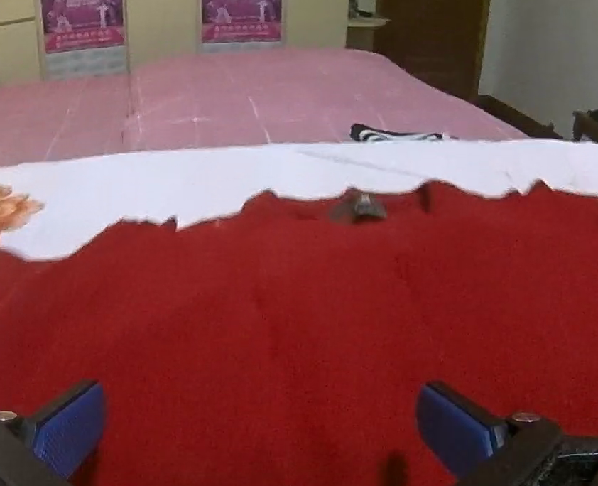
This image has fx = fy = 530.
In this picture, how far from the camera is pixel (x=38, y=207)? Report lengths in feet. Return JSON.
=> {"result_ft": 1.1}
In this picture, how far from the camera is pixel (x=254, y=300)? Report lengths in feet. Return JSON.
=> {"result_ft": 0.7}
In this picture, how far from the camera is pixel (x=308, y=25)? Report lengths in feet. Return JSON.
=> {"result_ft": 8.2}
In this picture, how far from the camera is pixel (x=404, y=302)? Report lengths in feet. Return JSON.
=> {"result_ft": 0.8}
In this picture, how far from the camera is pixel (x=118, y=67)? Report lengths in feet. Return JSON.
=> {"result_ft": 7.6}
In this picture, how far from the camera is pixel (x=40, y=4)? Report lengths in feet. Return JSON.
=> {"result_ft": 6.7}
